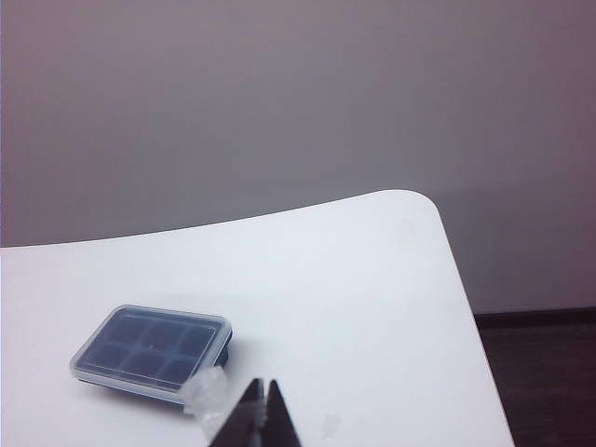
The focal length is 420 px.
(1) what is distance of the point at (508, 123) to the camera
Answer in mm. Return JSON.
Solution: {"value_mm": 749}
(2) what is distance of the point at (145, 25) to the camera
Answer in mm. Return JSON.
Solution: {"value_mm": 677}
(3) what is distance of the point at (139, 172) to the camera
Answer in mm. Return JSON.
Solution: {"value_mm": 857}
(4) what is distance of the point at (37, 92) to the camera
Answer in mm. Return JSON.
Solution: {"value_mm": 759}
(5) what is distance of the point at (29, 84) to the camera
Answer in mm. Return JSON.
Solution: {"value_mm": 750}
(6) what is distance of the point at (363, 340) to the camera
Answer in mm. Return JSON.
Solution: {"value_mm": 332}
